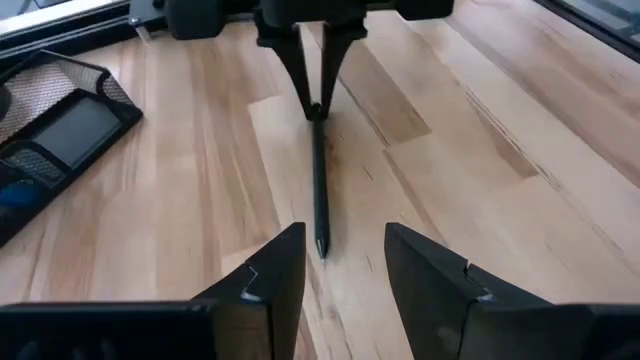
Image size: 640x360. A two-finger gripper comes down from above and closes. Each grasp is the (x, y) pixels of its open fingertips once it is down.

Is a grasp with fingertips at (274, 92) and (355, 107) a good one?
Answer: Yes

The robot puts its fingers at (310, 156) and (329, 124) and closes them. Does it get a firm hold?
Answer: No

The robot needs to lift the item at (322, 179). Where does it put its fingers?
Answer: [[293, 182], [343, 103]]

